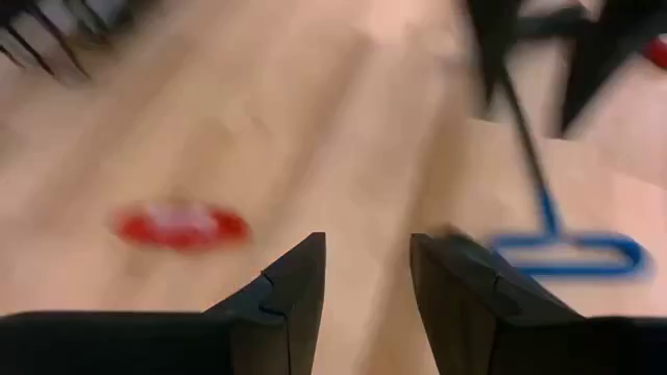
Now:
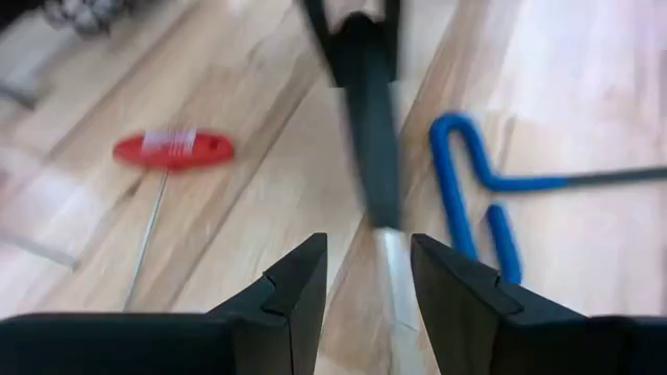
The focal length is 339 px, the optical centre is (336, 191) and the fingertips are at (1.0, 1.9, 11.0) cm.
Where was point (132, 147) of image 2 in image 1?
[132, 220]
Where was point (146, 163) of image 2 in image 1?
[151, 241]
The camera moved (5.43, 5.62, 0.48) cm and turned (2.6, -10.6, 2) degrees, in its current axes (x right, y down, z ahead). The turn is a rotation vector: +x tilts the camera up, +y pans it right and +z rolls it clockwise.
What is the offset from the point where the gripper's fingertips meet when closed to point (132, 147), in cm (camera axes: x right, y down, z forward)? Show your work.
Same point in image 1: (132, 220)
Lens distortion: small
Corrected for the turn = (132, 220) rotated by (-2.6, 10.6, -2) degrees = (210, 238)
Disparity in y = 238 - 147 = 91 px
Pixels from centre = 238 - 191 = 47 px
Depth = (focal length * move down - pixels from centre * move ahead) / disparity = (339 * 5.62 - 47 * 0.48) / 91 = (1905.18 - 22.56) / 91 = 1882.62 / 91 = 20.7 cm
Right of the camera ~ -12.6 cm
Down from the camera ~ -2.7 cm
Offset = (right, down, depth) - fingertips = (-12.6, -2.7, 20.7) - (1.0, 1.9, 11.0) = (-13.6, -4.6, 9.7) cm
Would closing now pinch that exact spot? no
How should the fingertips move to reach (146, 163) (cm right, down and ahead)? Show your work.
Same point in image 1: (151, 241)
Lens distortion: small
Corrected for the turn = (151, 241) rotated by (-2.6, 10.6, -2) degrees = (227, 257)
Disparity in y = 257 - 163 = 94 px
Pixels from centre = 257 - 191 = 66 px
Depth = (focal length * move down - pixels from centre * move ahead) / disparity = (339 * 5.62 - 66 * 0.48) / 94 = (1905.18 - 31.68) / 94 = 1873.5 / 94 = 19.9 cm
Right of the camera ~ -11.3 cm
Down from the camera ~ -1.7 cm
Offset = (right, down, depth) - fingertips = (-11.3, -1.7, 19.9) - (1.0, 1.9, 11.0) = (-12.3, -3.6, 8.9) cm
Would closing now pinch that exact spot? no
